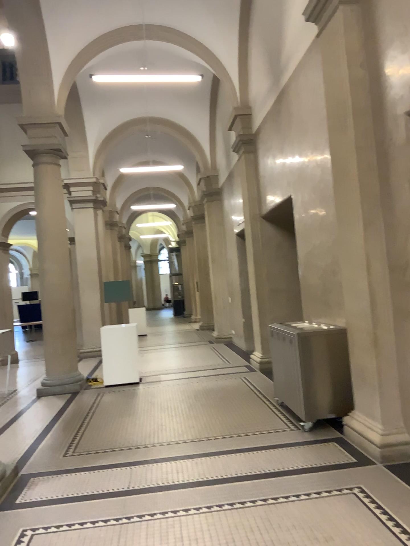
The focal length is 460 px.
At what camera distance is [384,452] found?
12.3 ft

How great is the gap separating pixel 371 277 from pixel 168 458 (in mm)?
2439

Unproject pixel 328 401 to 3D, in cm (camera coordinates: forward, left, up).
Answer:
(451, -123, -133)

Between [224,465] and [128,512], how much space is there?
1.01 m

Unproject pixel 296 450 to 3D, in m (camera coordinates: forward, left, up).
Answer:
(4.16, -0.85, -1.67)

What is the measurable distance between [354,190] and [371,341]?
1.33 metres

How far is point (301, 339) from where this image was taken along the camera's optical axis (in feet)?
15.7

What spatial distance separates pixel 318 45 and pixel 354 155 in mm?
1346

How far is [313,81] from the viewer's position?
4.95m

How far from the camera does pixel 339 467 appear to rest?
3.70 m

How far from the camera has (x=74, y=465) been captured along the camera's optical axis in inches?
163

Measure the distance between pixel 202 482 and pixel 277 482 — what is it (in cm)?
59

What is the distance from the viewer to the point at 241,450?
4254 mm

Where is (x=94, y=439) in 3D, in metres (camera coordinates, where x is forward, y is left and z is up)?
(4.74, 1.14, -1.79)

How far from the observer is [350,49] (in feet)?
13.0

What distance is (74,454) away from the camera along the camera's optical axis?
4395 mm

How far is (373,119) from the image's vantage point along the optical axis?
3.80 m
